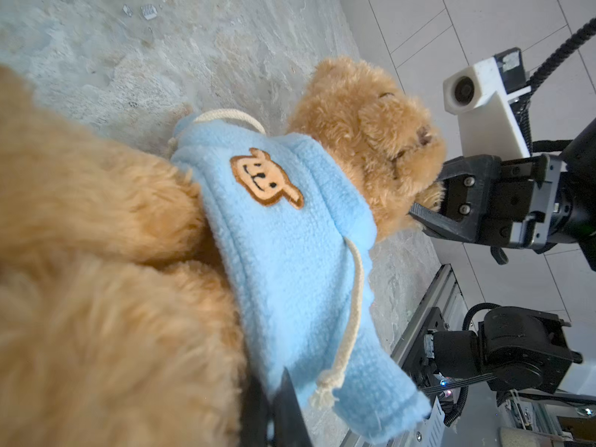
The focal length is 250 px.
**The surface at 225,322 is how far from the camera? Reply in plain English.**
Around 0.074 metres.

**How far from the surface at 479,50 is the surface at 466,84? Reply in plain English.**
roughly 0.484 metres

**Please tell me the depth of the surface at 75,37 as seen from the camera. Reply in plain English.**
0.166 metres, roughly.

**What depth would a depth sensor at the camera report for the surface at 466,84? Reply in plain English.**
0.235 metres or so.

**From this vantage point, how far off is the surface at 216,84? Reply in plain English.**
Roughly 0.256 metres from the viewpoint.

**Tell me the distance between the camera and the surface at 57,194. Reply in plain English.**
0.051 metres from the camera.

